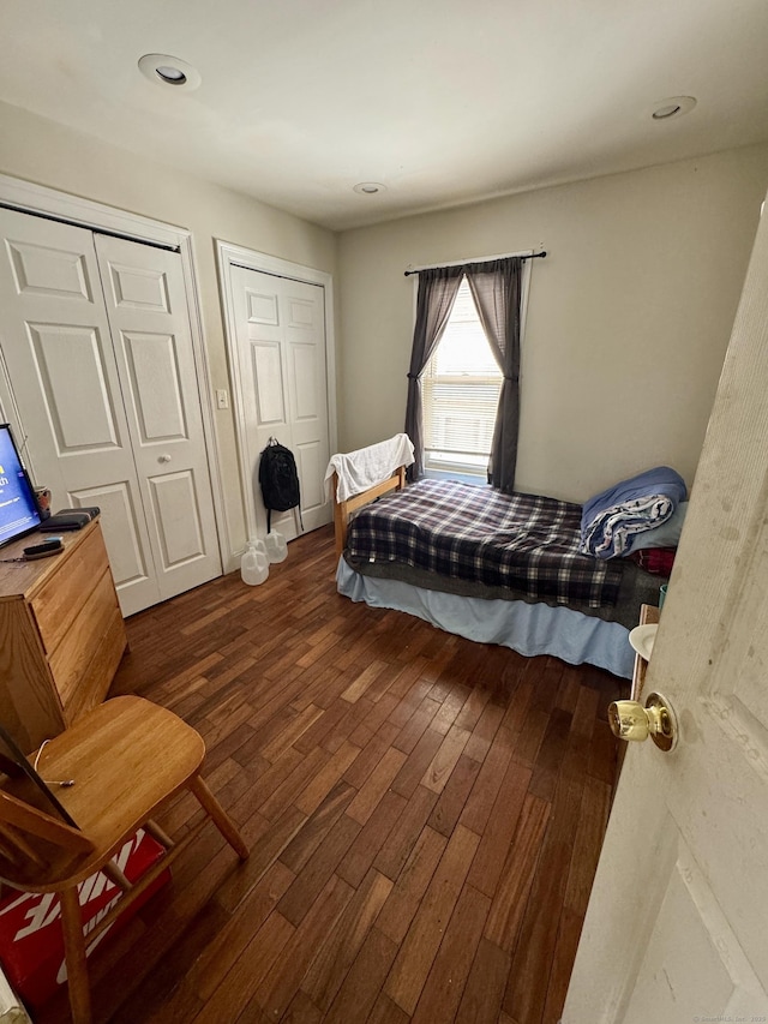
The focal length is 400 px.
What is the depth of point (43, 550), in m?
1.479
